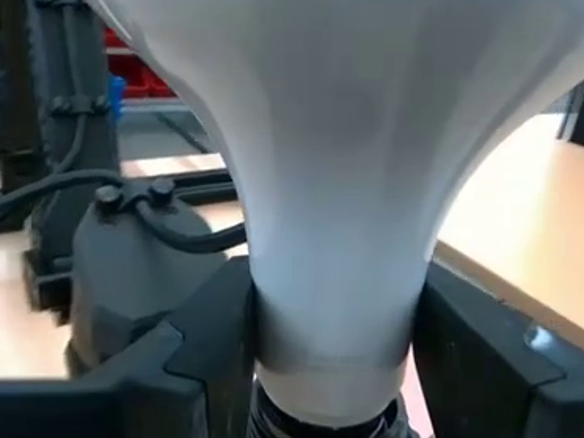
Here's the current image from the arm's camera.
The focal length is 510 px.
### If someone denied that the socket located at (322,429) is farther from the camera than the bulb located at (377,60), would they be wrong or right?
wrong

### Someone says the socket located at (322,429) is farther from the camera than the bulb located at (377,60). Are they right?
yes

